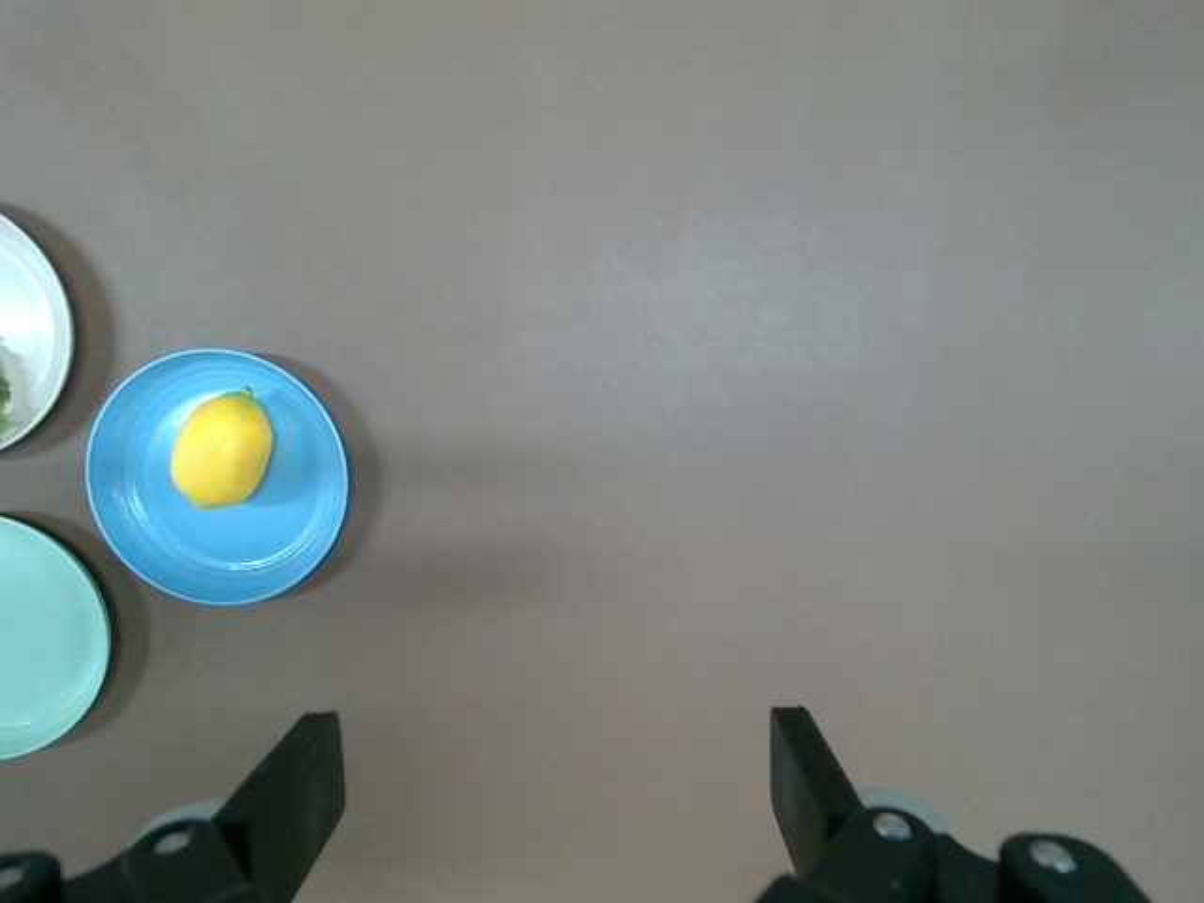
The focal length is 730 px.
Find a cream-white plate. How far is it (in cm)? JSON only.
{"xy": [34, 311], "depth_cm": 54.5}
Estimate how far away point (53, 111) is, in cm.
54.8
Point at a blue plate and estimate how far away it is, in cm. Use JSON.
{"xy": [239, 554], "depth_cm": 57.4}
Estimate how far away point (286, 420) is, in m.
0.57
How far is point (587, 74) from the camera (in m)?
0.55
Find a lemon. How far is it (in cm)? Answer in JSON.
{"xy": [222, 443], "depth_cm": 51.5}
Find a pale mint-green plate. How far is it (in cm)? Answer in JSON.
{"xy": [51, 602], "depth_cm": 57.1}
